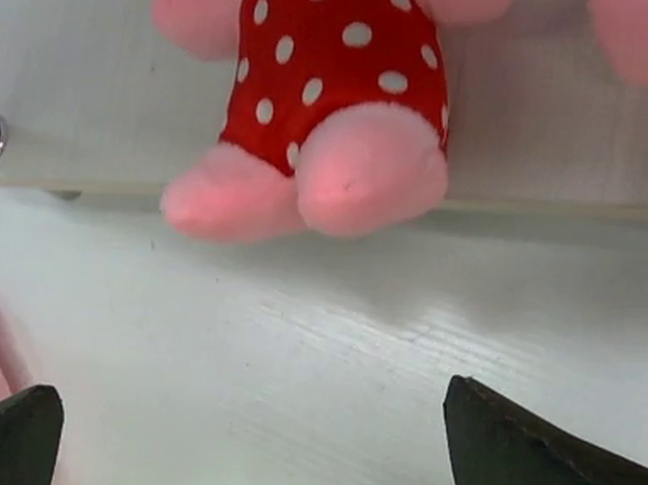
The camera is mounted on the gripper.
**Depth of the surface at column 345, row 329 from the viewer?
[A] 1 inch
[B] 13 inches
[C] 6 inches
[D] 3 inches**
[B]

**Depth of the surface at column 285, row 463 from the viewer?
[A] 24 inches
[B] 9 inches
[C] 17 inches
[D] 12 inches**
[D]

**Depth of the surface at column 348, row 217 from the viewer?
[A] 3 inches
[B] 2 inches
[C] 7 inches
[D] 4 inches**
[C]

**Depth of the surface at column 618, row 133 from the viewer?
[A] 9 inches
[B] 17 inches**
[A]

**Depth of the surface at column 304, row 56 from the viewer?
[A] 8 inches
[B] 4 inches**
[A]

